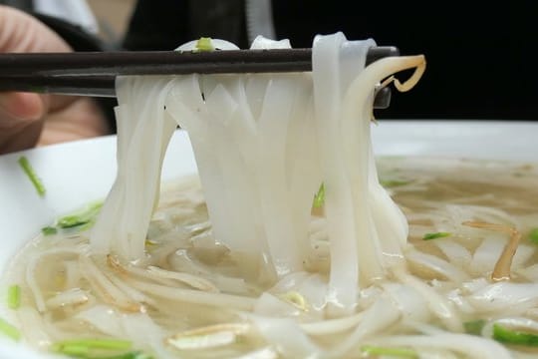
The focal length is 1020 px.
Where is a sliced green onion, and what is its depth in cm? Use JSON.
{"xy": [90, 345], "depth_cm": 28.1}
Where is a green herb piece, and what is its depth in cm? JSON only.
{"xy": [81, 217], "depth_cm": 38.6}
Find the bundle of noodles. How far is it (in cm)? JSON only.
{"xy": [267, 162], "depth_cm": 32.1}
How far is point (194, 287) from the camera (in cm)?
31.8
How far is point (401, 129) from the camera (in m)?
0.509
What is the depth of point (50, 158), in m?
0.405
